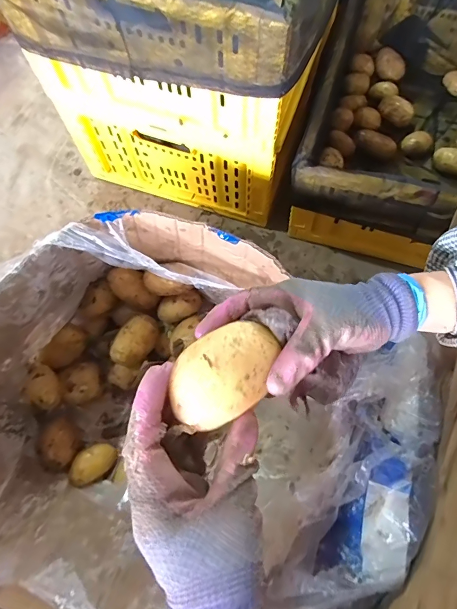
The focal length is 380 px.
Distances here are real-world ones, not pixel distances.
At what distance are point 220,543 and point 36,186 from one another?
2.640 ft

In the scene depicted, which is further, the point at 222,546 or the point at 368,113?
the point at 368,113

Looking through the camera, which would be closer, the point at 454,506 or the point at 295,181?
the point at 454,506

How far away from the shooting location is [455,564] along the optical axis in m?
0.320

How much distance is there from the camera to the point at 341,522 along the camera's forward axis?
395 millimetres

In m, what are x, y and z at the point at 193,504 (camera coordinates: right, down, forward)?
(-0.018, 0.115, 0.247)

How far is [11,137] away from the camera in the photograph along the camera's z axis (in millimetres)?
850

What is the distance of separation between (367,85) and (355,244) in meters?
0.436

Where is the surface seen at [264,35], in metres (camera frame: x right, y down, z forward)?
(0.040, -0.292, 0.368)

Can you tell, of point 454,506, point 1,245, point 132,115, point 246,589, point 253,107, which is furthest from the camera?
point 1,245

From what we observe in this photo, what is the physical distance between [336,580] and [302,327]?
0.252 meters

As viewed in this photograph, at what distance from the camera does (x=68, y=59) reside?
1.654 ft

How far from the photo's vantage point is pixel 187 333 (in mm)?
603

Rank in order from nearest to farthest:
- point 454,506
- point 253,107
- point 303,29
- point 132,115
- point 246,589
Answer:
point 246,589 < point 454,506 < point 303,29 < point 253,107 < point 132,115

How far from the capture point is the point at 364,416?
0.395m

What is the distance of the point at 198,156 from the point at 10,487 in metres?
0.538

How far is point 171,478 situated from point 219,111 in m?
0.473

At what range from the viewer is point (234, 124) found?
0.530 meters

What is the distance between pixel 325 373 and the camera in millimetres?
300

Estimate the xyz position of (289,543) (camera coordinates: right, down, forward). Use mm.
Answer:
(57, 210, 373)

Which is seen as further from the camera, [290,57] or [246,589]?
[290,57]

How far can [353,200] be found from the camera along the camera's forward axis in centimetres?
60.5

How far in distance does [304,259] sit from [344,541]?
19.47 inches
